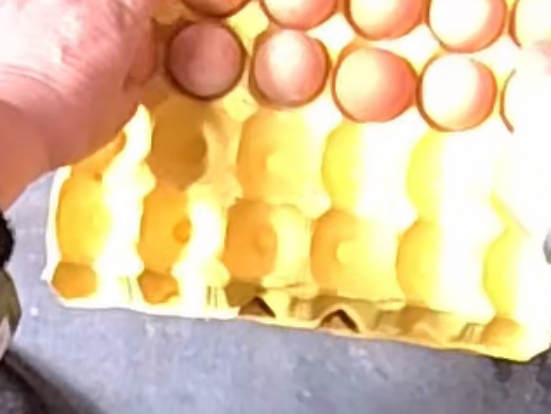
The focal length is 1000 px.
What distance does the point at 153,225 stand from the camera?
59.2 cm

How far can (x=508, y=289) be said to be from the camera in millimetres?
595

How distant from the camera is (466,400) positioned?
712 millimetres

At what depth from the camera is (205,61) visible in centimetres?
57.8

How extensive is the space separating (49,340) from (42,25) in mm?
293

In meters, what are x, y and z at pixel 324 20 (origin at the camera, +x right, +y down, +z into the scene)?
(0.029, -0.111, 0.588)

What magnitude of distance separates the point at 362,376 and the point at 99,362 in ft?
0.608

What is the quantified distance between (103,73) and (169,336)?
0.273m

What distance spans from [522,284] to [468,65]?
133 millimetres

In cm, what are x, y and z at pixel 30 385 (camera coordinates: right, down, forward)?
(-16.4, 11.9, 67.6)

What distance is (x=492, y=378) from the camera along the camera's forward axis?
0.714 metres

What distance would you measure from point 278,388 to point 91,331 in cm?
13.8

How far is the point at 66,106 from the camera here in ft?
1.538

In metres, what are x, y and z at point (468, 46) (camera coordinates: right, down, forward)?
(0.115, -0.096, 0.588)

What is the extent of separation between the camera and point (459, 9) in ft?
1.922

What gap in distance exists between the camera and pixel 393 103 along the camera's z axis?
58.7 centimetres

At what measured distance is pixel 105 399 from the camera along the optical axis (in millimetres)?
706
